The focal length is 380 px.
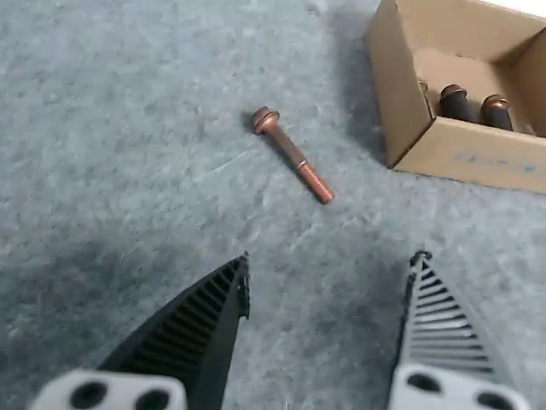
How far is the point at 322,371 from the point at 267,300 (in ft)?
0.145

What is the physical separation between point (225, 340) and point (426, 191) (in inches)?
8.27

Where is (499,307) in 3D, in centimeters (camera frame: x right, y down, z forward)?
(13.8, 6.2, 23.6)

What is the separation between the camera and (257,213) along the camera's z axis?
230mm

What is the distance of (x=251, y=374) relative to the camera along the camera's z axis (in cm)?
18.4

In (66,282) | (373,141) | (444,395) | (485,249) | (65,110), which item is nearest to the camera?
(444,395)

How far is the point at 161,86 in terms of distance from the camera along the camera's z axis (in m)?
0.264

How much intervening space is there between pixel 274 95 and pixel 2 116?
173 millimetres

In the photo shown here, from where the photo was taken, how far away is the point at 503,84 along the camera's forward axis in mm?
362

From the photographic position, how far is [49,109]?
0.234 meters

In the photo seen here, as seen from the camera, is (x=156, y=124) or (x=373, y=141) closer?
(x=156, y=124)

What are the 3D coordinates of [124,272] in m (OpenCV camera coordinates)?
(-0.075, 0.034, 0.194)

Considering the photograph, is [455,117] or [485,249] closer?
[485,249]

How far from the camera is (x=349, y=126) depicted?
0.941ft

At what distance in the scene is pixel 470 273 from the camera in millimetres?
244

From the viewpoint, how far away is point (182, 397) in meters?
0.071

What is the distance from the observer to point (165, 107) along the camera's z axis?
0.255m

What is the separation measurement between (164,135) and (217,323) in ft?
0.557

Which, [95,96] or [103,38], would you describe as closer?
[95,96]

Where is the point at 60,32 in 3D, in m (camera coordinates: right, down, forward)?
(-0.149, -0.120, 0.269)

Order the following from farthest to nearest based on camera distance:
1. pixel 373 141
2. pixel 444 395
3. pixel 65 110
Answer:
pixel 373 141 → pixel 65 110 → pixel 444 395

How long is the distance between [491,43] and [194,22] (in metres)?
0.269

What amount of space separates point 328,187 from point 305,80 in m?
0.103
